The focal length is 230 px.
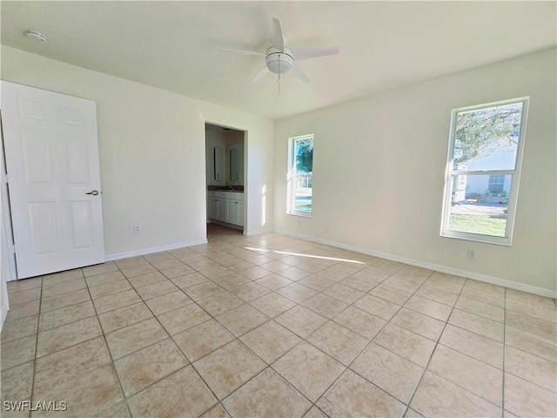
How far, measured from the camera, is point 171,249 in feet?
12.6

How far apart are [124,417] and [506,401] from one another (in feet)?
6.55

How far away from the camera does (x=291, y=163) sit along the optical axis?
5.01 meters

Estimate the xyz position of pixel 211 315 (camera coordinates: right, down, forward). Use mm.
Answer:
(-577, 924, 1970)

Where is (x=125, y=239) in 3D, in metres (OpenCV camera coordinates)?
(-2.27, 0.46, 3.38)

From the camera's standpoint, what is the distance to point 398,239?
11.3 feet

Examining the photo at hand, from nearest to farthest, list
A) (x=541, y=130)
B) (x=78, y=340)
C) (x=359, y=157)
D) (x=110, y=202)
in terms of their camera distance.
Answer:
(x=78, y=340)
(x=541, y=130)
(x=110, y=202)
(x=359, y=157)

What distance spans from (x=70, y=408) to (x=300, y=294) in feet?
5.84

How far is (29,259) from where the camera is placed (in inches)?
103

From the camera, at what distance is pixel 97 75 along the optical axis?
2965mm

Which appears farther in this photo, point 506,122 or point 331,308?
point 506,122

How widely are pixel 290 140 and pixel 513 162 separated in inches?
138

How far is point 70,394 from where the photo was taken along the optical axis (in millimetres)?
1228

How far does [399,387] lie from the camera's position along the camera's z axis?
131 centimetres

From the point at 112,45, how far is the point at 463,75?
3996 mm

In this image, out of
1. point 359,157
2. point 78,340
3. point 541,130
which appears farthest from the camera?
point 359,157

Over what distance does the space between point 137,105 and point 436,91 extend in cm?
413

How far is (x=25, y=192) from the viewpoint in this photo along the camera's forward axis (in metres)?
2.55

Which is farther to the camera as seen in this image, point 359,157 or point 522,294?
point 359,157

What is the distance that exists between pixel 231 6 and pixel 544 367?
11.1ft

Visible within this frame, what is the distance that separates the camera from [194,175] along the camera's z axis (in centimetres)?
404

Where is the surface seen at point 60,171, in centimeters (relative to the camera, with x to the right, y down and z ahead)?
(-263, -46, 274)

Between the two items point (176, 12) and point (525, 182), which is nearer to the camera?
point (176, 12)
